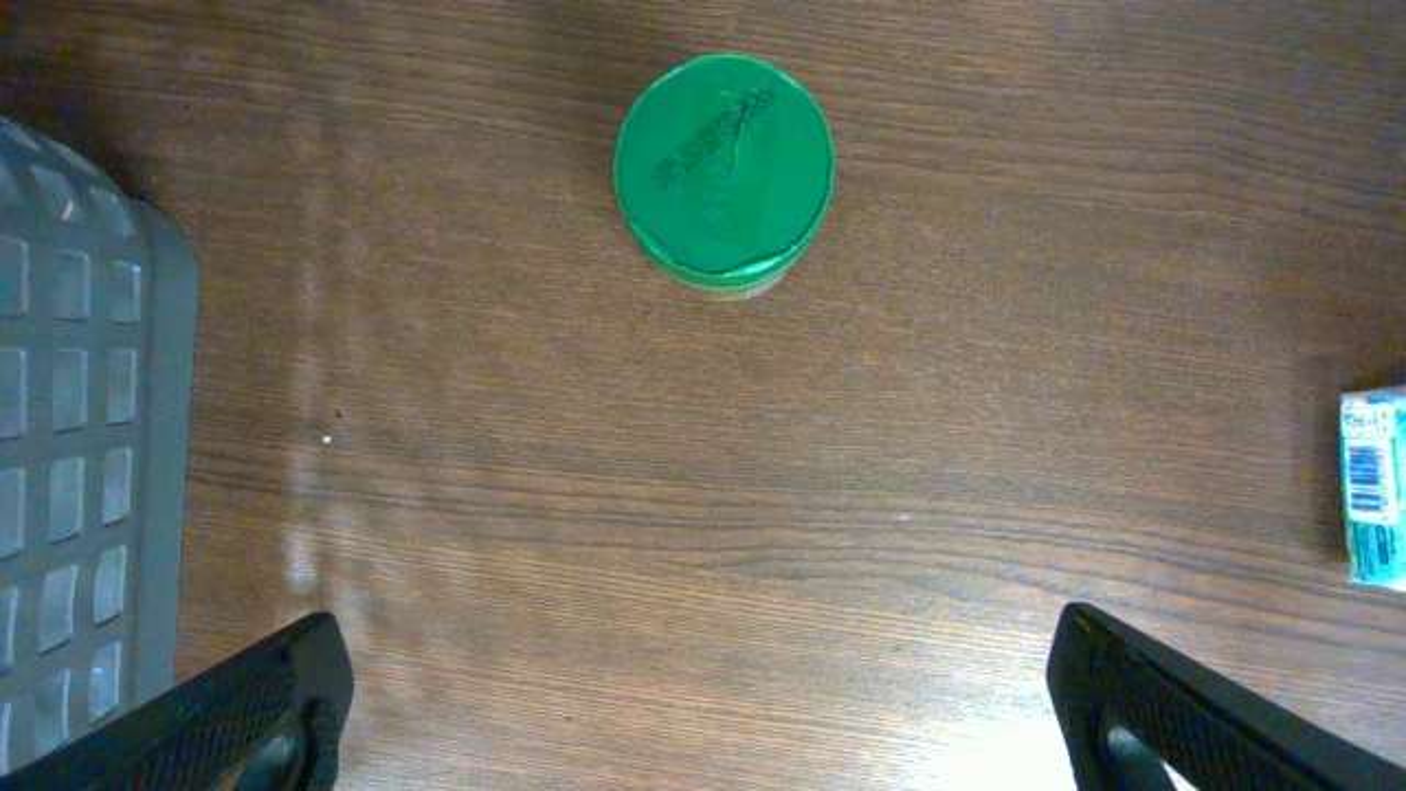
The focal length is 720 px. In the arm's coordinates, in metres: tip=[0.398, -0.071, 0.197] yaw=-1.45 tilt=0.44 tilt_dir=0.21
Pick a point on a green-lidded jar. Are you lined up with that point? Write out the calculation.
Green-lidded jar: pixel (726, 152)
Where the gripper would land: (721, 470)
Offset right in the picture ≈ 0.001 m
Offset up in the picture ≈ 0.104 m
Picture right, in the arm's axes = (cos(yaw), sin(yaw)) = (cos(-1.45), sin(-1.45)) = (0.121, -0.993)
Picture up, in the arm's axes = (-sin(yaw), cos(yaw)) = (0.993, 0.121)
Move = offset right · picture right + offset up · picture up = 0.001 · (0.121, -0.993) + 0.104 · (0.993, 0.121) = (0.103, 0.012) m
Target = tip + move = (0.398, -0.071) + (0.103, 0.012) = (0.501, -0.059) m
Distance to move = √(0.103² + 0.012²) = 0.104 m
Lined up (within 0.02 m)? 0.104 ≥ 0.02, so no
